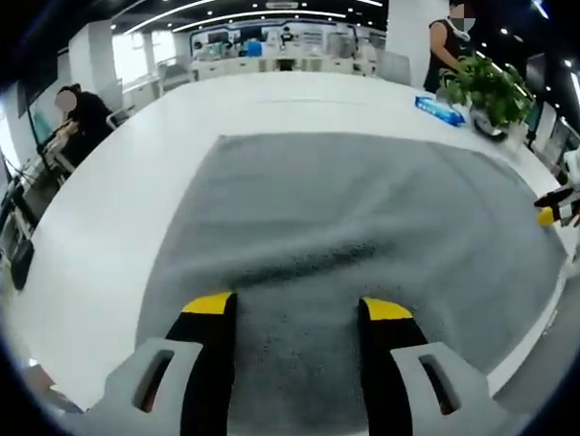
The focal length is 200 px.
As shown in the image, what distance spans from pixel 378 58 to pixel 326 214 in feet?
8.468

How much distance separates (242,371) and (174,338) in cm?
4.4

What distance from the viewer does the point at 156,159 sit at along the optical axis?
9.89 inches

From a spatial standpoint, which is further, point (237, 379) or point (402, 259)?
point (402, 259)

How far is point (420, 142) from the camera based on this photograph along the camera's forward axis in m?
0.289

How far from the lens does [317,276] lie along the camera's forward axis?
134mm

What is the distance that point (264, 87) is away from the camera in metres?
0.537

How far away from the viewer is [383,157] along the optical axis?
24.3 centimetres

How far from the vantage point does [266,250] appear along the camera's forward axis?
149 millimetres

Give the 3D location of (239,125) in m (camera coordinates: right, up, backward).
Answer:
(-0.087, 0.157, -0.314)

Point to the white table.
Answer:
(114, 213)

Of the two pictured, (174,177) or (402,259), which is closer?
(402,259)

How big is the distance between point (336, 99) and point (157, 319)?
1.765ft

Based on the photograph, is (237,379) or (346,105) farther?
(346,105)

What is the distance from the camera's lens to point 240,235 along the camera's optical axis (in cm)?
15.9

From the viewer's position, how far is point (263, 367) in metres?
0.090

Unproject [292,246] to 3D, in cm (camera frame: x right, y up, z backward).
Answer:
(0.2, -2.1, -15.0)

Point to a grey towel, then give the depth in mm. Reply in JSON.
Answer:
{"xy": [354, 213], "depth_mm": 174}

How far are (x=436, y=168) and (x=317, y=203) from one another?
0.202 m
